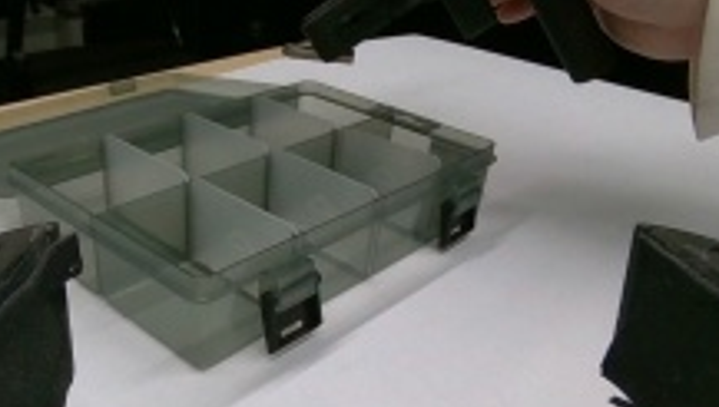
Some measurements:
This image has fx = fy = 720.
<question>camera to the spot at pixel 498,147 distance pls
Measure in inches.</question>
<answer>~19.3 inches.</answer>
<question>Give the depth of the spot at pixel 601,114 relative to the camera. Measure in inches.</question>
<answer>~22.7 inches.</answer>
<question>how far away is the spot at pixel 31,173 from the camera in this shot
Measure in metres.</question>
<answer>~0.311 metres.</answer>
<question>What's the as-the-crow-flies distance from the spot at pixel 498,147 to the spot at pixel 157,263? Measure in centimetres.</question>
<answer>~30.2 centimetres.</answer>
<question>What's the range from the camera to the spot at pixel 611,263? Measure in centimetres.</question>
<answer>~35.7 centimetres.</answer>
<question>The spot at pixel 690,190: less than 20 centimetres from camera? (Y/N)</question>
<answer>N.</answer>
